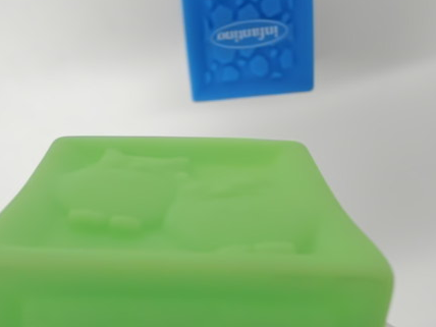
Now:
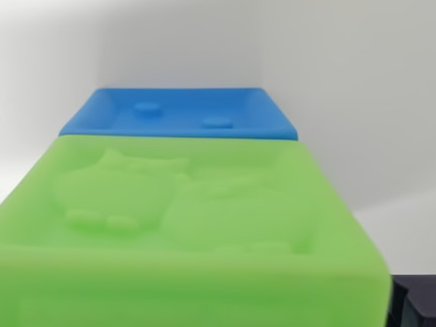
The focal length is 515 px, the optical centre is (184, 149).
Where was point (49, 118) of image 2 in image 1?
[152, 1]
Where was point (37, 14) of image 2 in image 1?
out of view
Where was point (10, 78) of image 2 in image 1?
out of view
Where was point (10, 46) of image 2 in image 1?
out of view
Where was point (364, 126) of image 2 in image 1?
out of view
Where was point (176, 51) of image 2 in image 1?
out of view
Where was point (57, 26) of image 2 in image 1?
out of view
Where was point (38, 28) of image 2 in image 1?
out of view
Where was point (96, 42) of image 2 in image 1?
out of view
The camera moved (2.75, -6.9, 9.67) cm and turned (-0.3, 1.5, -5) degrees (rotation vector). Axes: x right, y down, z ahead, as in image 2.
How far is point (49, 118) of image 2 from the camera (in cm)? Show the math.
In image 1: (152, 1)
Lens distortion: small
Without the rotation = (152, 1) rotated by (0.3, -1.5, 5) degrees = (152, -5)
Shift in y = -5 - 118 = -123 px
Pixels from centre = -5 - 149 = -154 px
Depth = (focal length × move down - pixels from centre × move ahead) / shift = (515 × (-6.9) - (-154) × 9.67) / (-123) = (-3553.5 - (-1489.18)) / (-123) = -2064.32 / (-123) = 16.8 cm
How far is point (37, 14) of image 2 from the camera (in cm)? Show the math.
In image 1: out of view, so can't triangulate
Depth by eye ≈ 15.8 cm
